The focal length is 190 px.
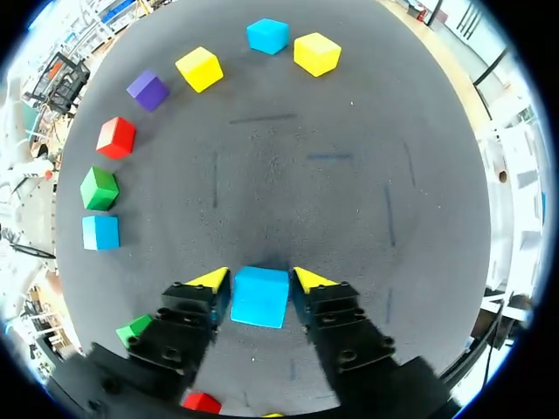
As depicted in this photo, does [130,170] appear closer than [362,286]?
No

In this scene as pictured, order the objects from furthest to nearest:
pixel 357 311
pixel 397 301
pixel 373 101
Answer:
pixel 373 101, pixel 397 301, pixel 357 311

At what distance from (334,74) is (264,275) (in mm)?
182

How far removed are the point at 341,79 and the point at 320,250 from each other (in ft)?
0.503

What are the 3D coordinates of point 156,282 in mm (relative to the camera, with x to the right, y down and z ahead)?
(-93, 68, 125)

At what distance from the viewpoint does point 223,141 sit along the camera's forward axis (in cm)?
13.5

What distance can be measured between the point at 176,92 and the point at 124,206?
124 mm

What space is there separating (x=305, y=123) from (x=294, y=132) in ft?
0.039

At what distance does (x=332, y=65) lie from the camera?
0.132 metres

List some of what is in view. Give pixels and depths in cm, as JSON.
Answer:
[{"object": "blue cube", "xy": [260, 297], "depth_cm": 9.3}, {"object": "purple cube", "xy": [148, 89], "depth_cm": 12.3}]

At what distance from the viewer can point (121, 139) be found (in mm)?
126

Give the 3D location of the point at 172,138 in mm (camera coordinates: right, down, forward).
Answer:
(-83, -57, 140)

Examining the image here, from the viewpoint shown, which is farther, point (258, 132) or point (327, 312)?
point (258, 132)

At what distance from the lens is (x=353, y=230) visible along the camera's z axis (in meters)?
0.120

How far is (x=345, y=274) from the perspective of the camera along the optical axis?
4.59 inches

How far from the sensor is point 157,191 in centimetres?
13.5

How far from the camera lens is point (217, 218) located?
12.8 cm

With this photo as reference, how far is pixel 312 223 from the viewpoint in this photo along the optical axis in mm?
123
